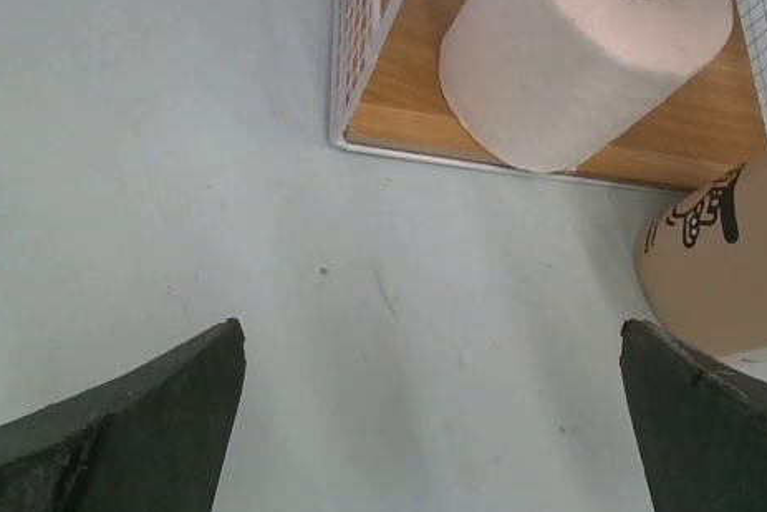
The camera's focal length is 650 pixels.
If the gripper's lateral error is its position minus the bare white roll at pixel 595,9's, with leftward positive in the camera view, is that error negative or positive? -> Positive
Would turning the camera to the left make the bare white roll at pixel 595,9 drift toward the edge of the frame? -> Yes
